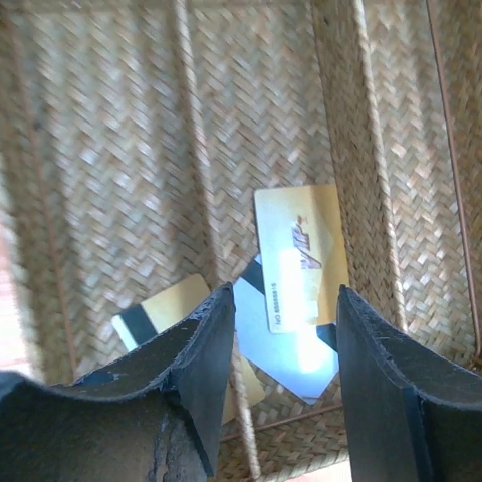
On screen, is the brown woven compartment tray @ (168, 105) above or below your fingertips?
In the shot, the brown woven compartment tray @ (168, 105) is above the fingertips.

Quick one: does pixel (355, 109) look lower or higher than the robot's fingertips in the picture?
Pixel (355, 109) is higher in the picture.

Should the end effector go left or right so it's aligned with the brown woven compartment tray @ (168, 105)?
The brown woven compartment tray @ (168, 105)? left.

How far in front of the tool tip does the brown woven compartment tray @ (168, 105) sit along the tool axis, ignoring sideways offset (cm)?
That'd be 13.1 centimetres.

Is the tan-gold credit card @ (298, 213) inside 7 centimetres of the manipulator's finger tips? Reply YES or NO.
NO.

